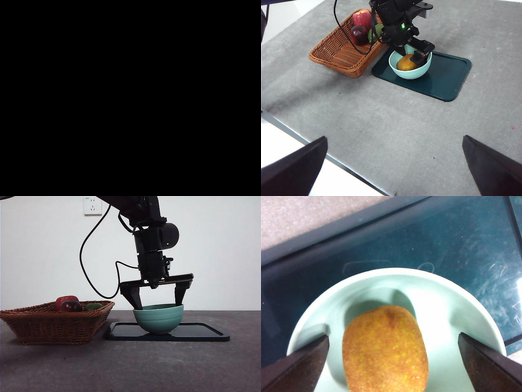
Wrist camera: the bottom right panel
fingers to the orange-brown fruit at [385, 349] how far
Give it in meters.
0.016m
